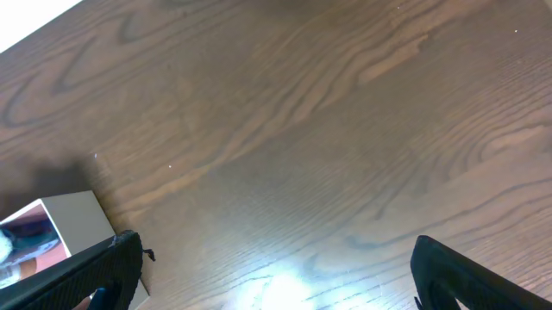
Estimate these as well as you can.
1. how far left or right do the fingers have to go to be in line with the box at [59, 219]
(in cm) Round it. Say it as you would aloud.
left twenty-eight centimetres
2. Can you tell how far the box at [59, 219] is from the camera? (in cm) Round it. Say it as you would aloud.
thirty-six centimetres
